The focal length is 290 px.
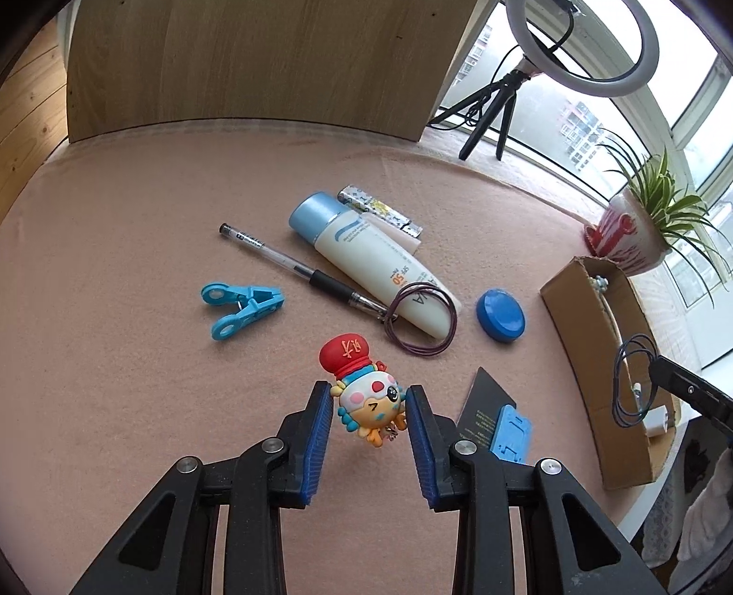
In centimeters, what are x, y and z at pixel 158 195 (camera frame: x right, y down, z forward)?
(-18.5, -9.4, 20.0)

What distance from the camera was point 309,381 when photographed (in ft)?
0.542

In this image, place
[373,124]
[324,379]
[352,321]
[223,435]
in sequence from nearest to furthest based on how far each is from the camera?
1. [223,435]
2. [324,379]
3. [352,321]
4. [373,124]

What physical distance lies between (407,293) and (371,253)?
0.037 meters

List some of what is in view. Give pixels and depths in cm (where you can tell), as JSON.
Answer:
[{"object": "cartoon doll badge reel", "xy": [365, 394], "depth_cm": 11.1}, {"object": "pink counter", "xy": [109, 370]}]

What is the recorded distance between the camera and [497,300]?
235 millimetres

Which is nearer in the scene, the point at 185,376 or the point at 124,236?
the point at 185,376

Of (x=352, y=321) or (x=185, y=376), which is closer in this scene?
(x=185, y=376)

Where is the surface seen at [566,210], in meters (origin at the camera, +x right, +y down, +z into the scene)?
(0.407, -0.185, 0.476)

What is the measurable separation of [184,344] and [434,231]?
23.6 centimetres

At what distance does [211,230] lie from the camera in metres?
0.198

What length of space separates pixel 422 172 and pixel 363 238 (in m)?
0.190

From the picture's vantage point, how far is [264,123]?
0.304 meters

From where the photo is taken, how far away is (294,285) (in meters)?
0.196

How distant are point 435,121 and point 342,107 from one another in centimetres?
21.1

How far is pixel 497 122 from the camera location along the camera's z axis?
511 mm

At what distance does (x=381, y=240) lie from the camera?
0.670 ft

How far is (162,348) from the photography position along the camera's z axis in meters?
0.144
